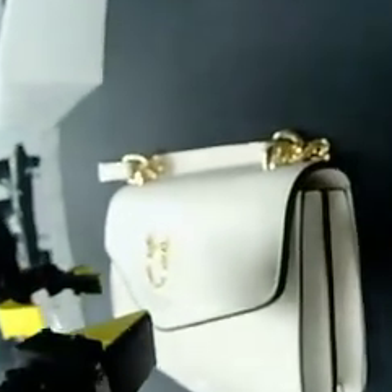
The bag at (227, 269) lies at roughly 15.5 centimetres from the camera.
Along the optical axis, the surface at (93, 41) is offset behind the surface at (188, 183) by 22.6 centimetres.
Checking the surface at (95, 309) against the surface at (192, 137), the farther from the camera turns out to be the surface at (95, 309).
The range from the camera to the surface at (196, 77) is 25.9 centimetres.
